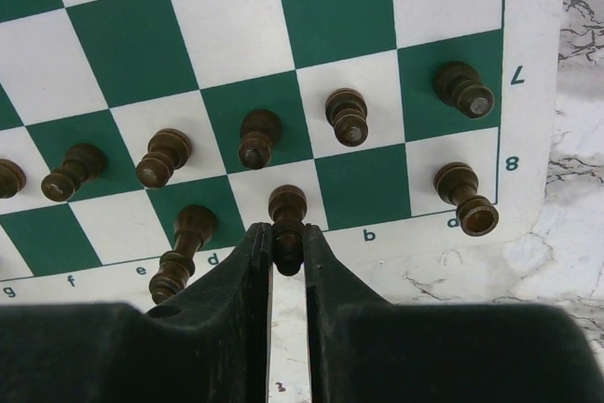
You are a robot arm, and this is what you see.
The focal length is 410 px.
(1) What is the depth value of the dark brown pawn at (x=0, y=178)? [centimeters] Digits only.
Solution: 16.2
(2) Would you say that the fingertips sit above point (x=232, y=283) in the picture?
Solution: yes
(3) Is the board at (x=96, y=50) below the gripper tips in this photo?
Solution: no
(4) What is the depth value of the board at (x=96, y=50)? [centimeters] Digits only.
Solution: 14.6
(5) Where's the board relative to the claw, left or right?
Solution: left
